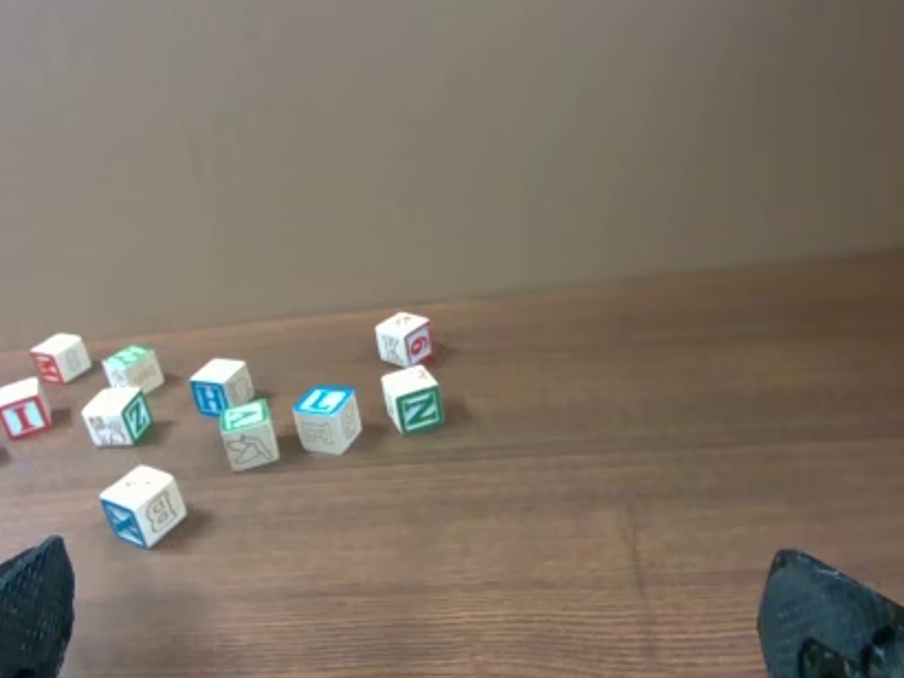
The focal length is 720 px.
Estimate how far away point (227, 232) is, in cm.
62.1
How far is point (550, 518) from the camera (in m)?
0.366
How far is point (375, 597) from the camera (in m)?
0.336
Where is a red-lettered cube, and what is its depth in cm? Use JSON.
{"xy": [20, 401], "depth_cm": 51.7}
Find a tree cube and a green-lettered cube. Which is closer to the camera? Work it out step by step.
Tree cube: pixel (144, 502), depth ≈ 38.4 cm
Green-lettered cube: pixel (412, 388), depth ≈ 45.1 cm
Compare the depths: 38.4 < 45.1
Closer to the camera: tree cube
